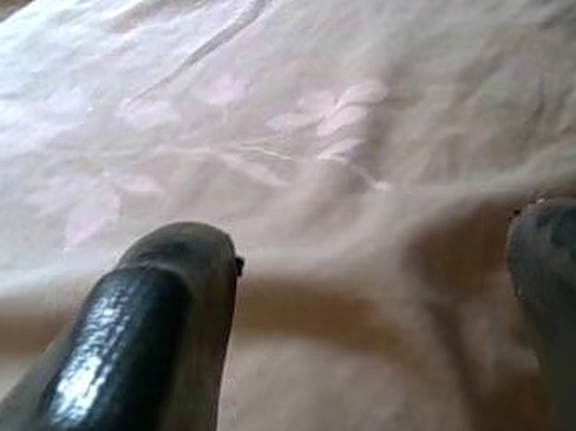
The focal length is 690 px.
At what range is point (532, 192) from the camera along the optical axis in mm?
218

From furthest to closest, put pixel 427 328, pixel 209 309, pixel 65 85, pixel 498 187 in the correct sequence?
pixel 65 85, pixel 498 187, pixel 427 328, pixel 209 309

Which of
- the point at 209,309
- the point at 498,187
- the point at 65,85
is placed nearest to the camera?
the point at 209,309

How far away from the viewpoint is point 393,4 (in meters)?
0.329

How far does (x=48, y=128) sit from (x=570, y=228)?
26.0 cm

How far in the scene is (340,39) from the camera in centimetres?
31.2

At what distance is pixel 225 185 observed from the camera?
0.250 metres

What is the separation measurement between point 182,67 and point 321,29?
0.066 m

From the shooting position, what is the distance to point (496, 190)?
0.713ft

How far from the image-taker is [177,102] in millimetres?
300

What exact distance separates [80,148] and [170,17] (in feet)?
0.352

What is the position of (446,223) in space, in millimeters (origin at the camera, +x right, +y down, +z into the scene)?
(48, 2, 206)

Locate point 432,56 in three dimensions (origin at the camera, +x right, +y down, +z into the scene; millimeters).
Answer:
(61, -66, 287)

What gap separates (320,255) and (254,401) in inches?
1.95

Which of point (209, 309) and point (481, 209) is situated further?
point (481, 209)

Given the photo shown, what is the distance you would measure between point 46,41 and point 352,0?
0.497ft

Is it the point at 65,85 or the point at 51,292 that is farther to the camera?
the point at 65,85

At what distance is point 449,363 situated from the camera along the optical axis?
0.177 meters

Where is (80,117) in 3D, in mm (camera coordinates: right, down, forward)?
(-86, -40, 304)

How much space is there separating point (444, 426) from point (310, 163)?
11.2 centimetres

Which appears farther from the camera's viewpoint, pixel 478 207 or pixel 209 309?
pixel 478 207

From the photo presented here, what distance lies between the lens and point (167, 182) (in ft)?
0.851

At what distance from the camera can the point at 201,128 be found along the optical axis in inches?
11.12
